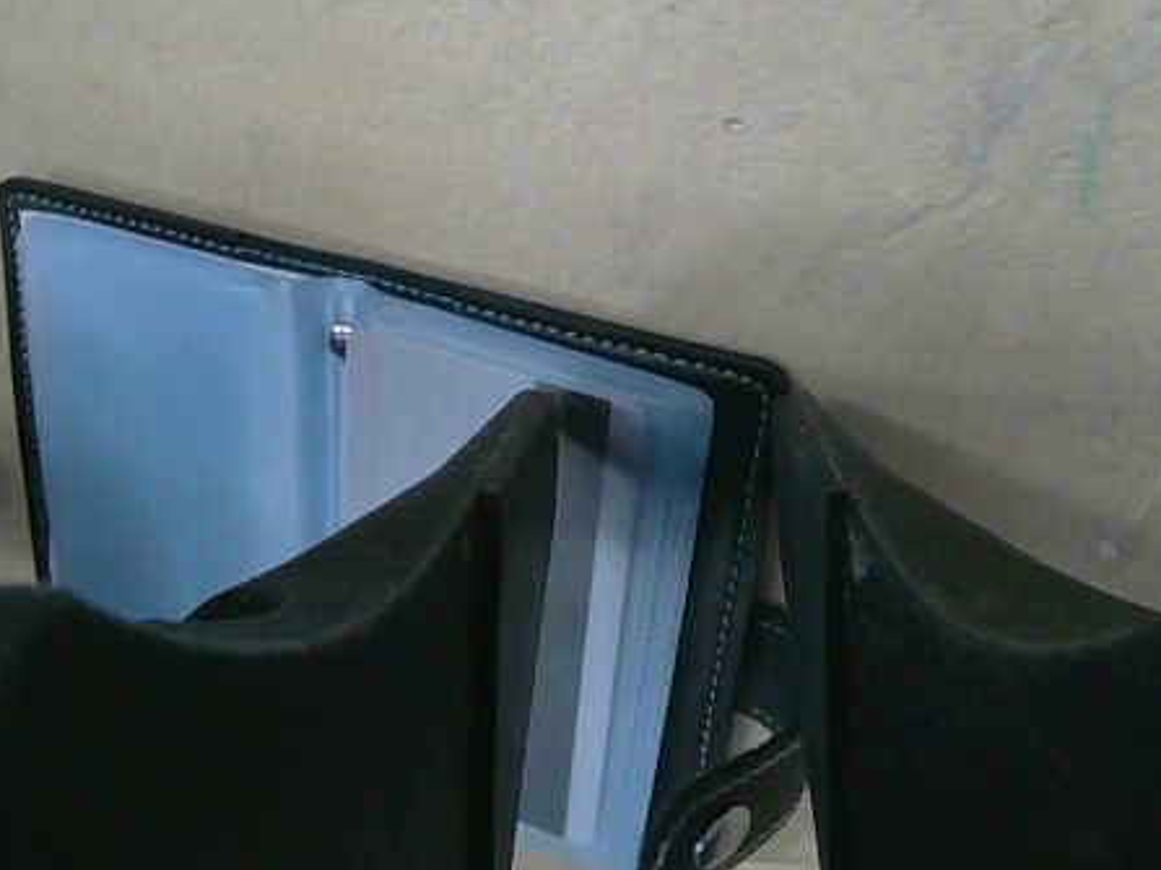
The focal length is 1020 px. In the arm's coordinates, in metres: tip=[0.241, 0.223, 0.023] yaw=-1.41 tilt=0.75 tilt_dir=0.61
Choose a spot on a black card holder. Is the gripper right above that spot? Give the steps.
Black card holder: pixel (164, 398)
Where the gripper would land: (676, 403)
Gap right in the picture ≈ -0.101 m
Gap up in the picture ≈ -0.010 m
Picture right, in the arm's axes = (cos(yaw), sin(yaw)) = (cos(-1.41), sin(-1.41)) = (0.160, -0.987)
Picture up, in the arm's axes = (-sin(yaw), cos(yaw)) = (0.987, 0.160)
Move = gap right · picture right + gap up · picture up = -0.101 · (0.160, -0.987) + (-0.010) · (0.987, 0.160) = (-0.026, 0.098) m
New position = tip + move = (0.241, 0.223) + (-0.026, 0.098) = (0.215, 0.321) m
Distance to move = √((-0.026)² + 0.098²) = 0.101 m
Lined up (within 0.02 m)? 0.101 ≥ 0.02, so no
